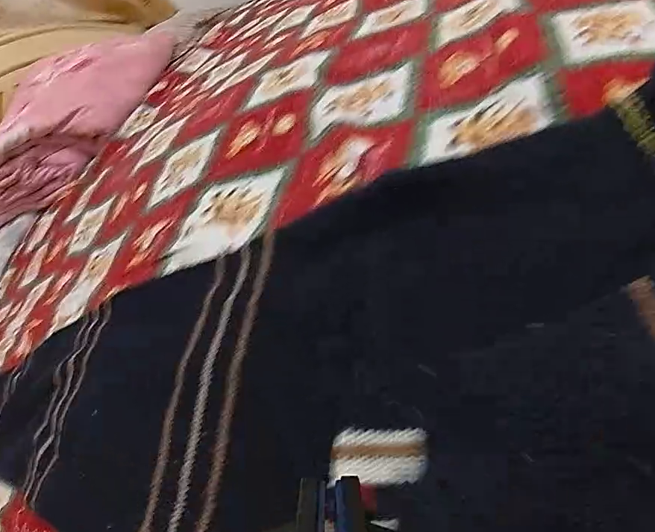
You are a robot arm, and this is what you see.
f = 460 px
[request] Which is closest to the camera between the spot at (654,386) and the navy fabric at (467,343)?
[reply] The spot at (654,386) is in front.
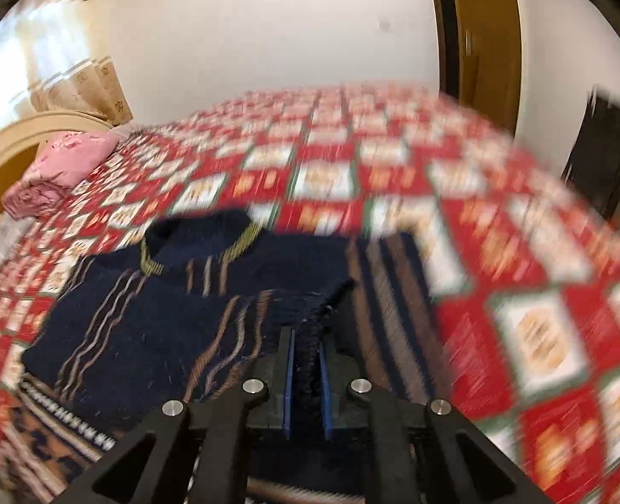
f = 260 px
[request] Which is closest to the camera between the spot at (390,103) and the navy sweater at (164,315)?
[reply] The navy sweater at (164,315) is in front.
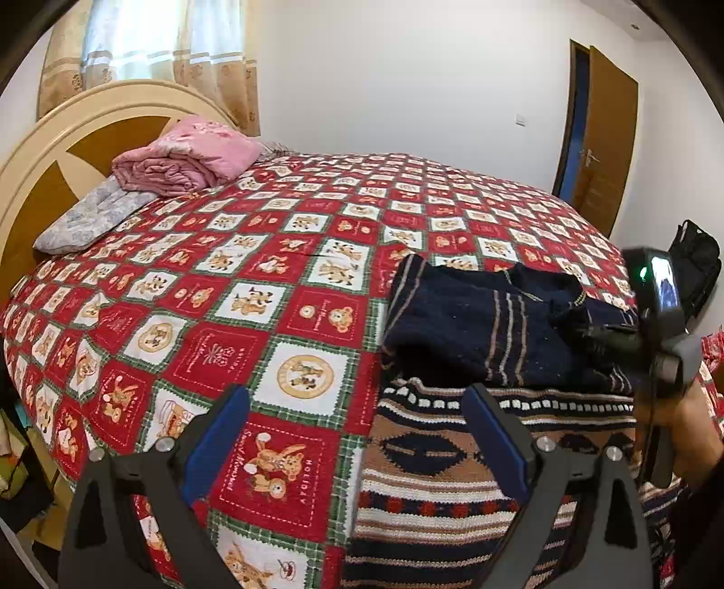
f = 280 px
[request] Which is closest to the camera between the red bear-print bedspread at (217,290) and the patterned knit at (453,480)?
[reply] The patterned knit is in front.
